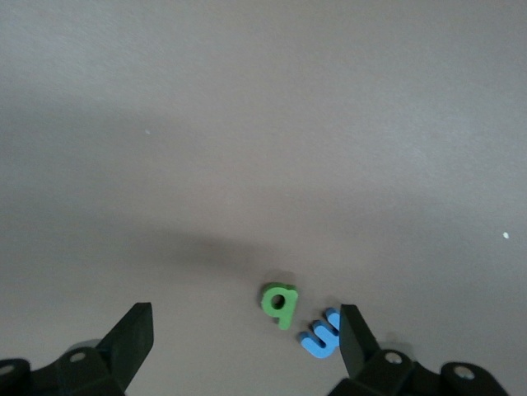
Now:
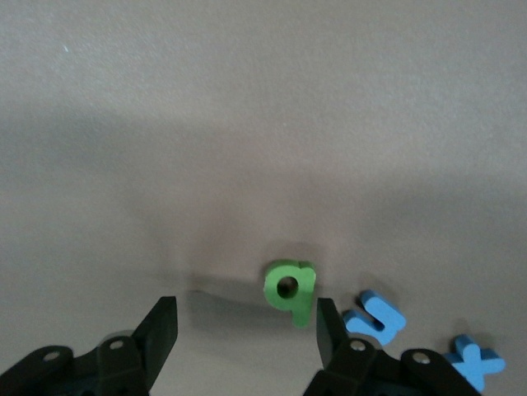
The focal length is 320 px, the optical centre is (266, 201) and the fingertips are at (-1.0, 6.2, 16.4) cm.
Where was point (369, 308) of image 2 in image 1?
[331, 321]
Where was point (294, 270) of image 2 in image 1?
[283, 291]
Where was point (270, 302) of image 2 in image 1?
[265, 310]
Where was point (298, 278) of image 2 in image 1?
[285, 296]
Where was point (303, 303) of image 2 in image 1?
[287, 312]
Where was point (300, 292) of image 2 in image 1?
[286, 305]
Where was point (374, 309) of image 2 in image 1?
[334, 321]
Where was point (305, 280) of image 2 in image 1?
[290, 298]
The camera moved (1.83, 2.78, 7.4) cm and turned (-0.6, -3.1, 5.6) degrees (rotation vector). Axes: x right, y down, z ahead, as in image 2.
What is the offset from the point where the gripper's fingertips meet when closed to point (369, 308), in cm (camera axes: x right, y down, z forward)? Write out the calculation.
Same point in image 1: (331, 321)
Lens distortion: small
Corrected for the turn = (331, 321) rotated by (0.6, 3.1, -5.6) degrees = (360, 311)
Disparity in x = 360 - 369 = -9 px, too small to triangulate
Estimated depth ≈ 15.5 cm
Right of the camera = (x - centre x) * depth / focal length = (369 - 266) * 15.5 / 320 = 5.0 cm
Down from the camera = (y - centre y) * depth / focal length = (308 - 201) * 15.5 / 320 = 5.2 cm
Offset = (right, down, depth) - fingertips = (5.0, 5.2, 15.5) - (-1.0, 6.2, 16.4) = (6.0, -1.0, -0.9) cm
Between the fingers? no
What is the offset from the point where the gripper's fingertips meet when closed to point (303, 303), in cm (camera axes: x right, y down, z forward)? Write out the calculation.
Same point in image 1: (287, 312)
Lens distortion: small, but the shift is too small to rely on once the turn is undone
Estimated depth ≈ 15.2 cm
Right of the camera = (x - centre x) * depth / focal length = (303 - 266) * 15.2 / 320 = 1.8 cm
Down from the camera = (y - centre y) * depth / focal length = (303 - 201) * 15.2 / 320 = 4.8 cm
Offset = (right, down, depth) - fingertips = (1.8, 4.8, 15.2) - (-1.0, 6.2, 16.4) = (2.8, -1.4, -1.2) cm
Between the fingers? maybe
